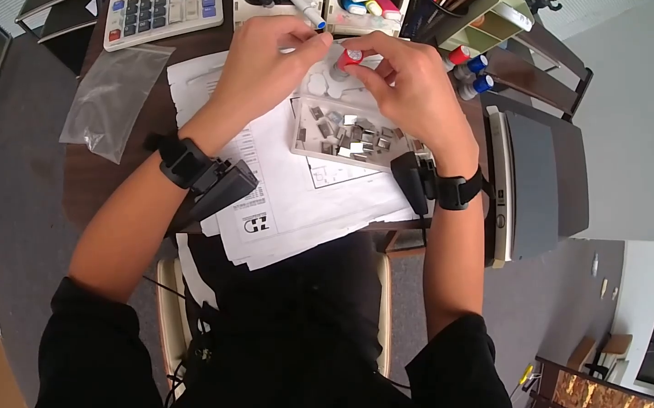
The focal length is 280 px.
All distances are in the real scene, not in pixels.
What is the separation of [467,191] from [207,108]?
9.69 inches

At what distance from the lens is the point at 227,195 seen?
24.7 centimetres

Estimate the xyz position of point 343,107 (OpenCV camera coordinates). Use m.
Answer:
(0.020, -0.111, 0.312)

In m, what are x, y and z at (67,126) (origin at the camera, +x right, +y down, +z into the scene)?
(-0.301, -0.093, 0.216)

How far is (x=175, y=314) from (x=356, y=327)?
383mm

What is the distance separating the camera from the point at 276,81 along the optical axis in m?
0.202

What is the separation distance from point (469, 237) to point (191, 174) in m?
0.289

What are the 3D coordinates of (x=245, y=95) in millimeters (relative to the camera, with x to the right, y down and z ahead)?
(-61, -84, 199)

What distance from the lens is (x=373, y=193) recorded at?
32.1 centimetres

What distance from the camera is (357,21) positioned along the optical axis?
0.298m

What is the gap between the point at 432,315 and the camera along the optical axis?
1.134ft

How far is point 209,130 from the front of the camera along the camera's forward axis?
202 mm

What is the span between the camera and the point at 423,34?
1.121 feet

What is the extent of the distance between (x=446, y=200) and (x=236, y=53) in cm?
23.6

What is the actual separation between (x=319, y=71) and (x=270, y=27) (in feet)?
0.376

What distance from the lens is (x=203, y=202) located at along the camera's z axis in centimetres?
24.5

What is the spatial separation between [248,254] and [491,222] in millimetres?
518

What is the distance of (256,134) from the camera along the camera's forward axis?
28.8 centimetres
